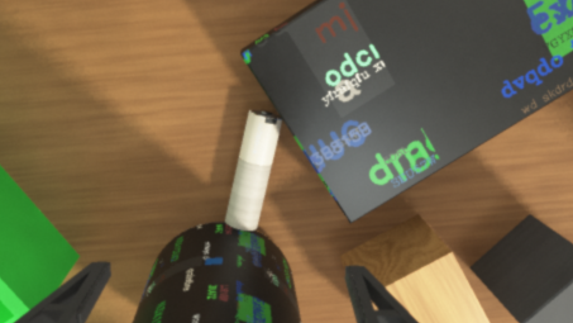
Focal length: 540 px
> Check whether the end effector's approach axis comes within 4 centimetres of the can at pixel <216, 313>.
yep
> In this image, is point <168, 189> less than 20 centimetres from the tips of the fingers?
yep
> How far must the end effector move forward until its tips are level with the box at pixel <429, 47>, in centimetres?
roughly 6.8 centimetres
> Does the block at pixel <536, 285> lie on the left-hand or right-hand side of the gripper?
right
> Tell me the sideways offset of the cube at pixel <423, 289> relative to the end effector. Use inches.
2.8 inches to the right
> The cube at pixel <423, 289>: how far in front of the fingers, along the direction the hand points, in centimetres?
roughly 5.6 centimetres
